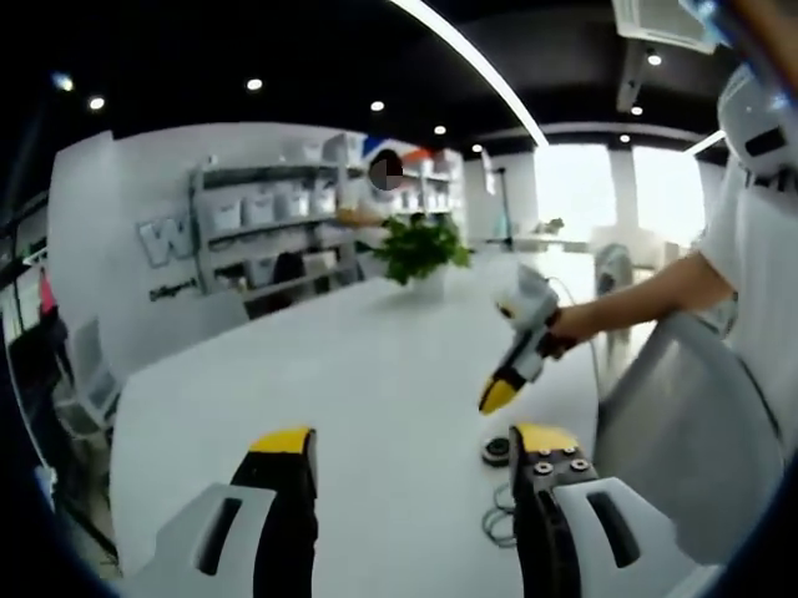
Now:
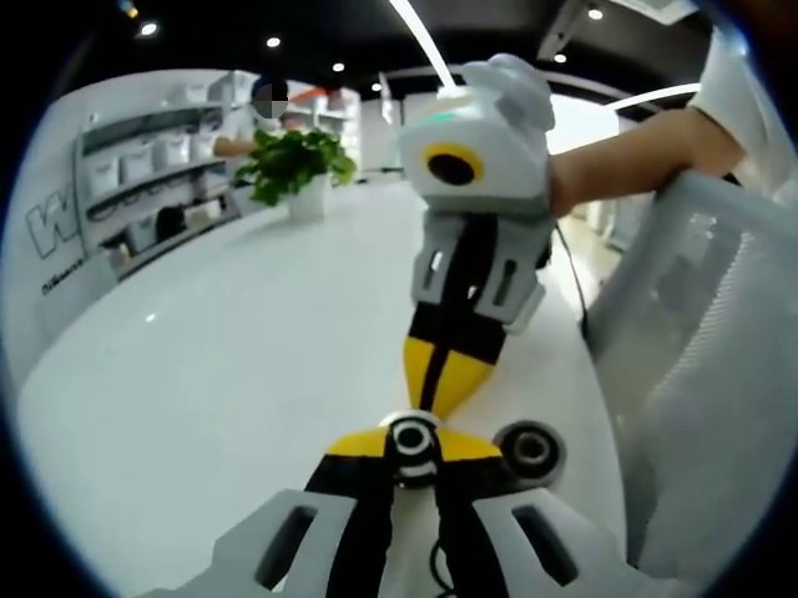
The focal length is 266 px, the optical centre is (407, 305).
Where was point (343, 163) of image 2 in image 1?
[460, 256]
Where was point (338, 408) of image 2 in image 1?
[465, 433]
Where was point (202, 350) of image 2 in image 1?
[377, 397]
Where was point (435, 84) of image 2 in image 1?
[530, 144]
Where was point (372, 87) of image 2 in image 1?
[473, 148]
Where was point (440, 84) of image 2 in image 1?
[535, 144]
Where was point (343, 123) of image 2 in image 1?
[448, 186]
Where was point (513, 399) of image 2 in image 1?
hidden
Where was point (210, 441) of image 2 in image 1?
[394, 444]
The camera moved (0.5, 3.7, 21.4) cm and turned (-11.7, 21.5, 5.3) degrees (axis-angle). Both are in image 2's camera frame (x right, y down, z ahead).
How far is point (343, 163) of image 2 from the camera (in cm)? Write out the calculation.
Same point in image 1: (460, 256)
Lens distortion: too large to triangulate
Depth ≈ 68.2 cm
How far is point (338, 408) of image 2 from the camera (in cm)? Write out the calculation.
Same point in image 1: (465, 433)
Lens distortion: too large to triangulate
Depth ≈ 16.1 cm
